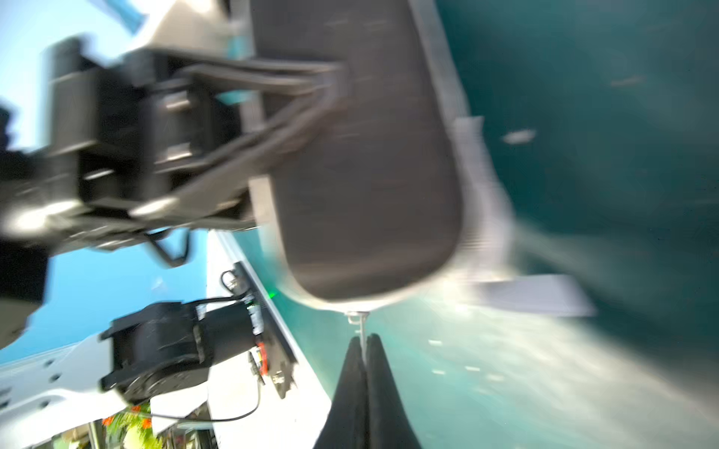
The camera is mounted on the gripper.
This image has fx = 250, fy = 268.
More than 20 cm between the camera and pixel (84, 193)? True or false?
False.
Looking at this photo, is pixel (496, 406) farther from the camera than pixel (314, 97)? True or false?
True.
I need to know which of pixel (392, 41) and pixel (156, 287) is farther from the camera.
Pixel (156, 287).
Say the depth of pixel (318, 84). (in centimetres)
8.9 cm.
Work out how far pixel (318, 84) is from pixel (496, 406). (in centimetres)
16.1 cm.
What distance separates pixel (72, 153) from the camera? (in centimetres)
8.2 cm.
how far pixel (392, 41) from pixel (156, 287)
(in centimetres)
67.3 cm.
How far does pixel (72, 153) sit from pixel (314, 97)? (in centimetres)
8.1 cm.
